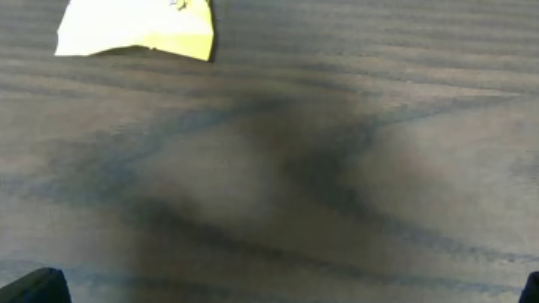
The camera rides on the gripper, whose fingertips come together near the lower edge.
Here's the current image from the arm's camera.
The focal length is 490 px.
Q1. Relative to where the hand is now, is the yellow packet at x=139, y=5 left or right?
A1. left

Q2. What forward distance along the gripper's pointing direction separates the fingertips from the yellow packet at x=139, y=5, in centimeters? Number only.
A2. 13.7

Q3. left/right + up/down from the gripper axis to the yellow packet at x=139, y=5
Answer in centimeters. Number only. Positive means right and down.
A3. -6.4, -2.7

